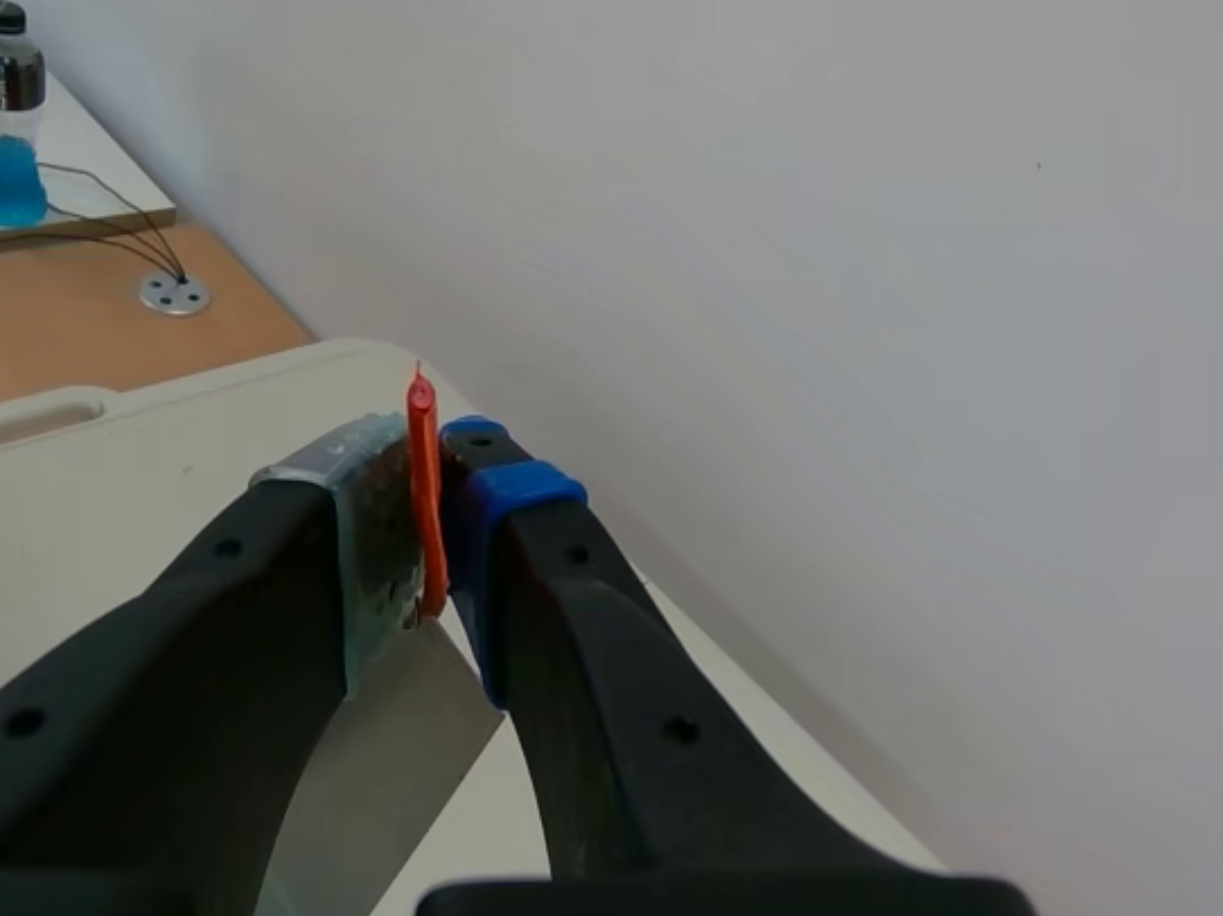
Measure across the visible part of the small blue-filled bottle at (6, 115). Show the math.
True size ≈ 22.5 cm
Edge pixels: (4, 0), (8, 226)
Size in the image = sqrt((8 - 4)^2 + (226 - 0)^2) = 226 px
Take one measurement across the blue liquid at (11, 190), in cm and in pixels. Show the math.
True size ≈ 9.2 cm
Edge pixels: (11, 136), (11, 226)
Size in the image = 226 - 136 = 90 px
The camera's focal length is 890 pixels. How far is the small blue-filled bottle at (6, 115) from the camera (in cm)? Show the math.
Distance from the camera = focal length * true size / size in the image = 890 * 22.5 / 226 = 88.6 cm
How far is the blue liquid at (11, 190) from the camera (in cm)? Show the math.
Distance from the camera = focal length * true size / size in the image = 890 * 9.2 / 90 = 91.0 cm
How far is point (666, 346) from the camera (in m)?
0.669
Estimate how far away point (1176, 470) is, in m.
0.468
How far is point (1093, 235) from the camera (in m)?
0.463
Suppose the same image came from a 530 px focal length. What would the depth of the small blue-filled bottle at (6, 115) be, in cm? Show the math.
Distance from the camera = focal length * true size / size in the image = 530 * 22.5 / 226 = 52.8 cm
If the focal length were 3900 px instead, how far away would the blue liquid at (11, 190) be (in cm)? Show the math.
Distance from the camera = focal length * true size / size in the image = 3900 * 9.2 / 90 = 398.7 cm
